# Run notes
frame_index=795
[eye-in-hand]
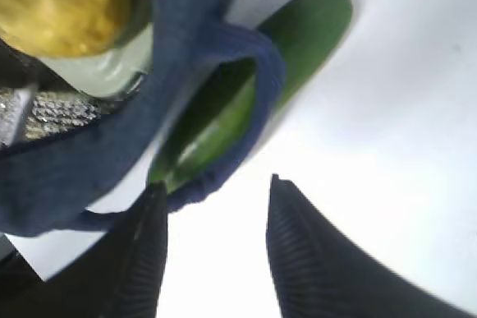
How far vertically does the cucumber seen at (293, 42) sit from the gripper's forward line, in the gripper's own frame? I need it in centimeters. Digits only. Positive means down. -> -2.0
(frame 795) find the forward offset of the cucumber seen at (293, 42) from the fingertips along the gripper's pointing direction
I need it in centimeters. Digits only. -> 13.7
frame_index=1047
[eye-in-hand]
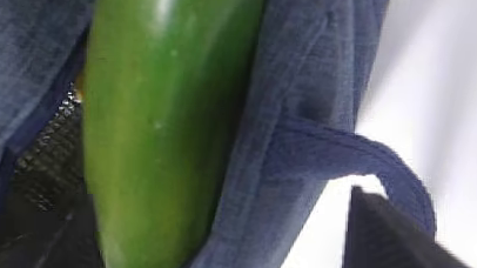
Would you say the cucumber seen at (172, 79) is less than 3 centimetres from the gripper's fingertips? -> no
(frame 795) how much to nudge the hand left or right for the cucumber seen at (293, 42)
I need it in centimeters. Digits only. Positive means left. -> -4.8
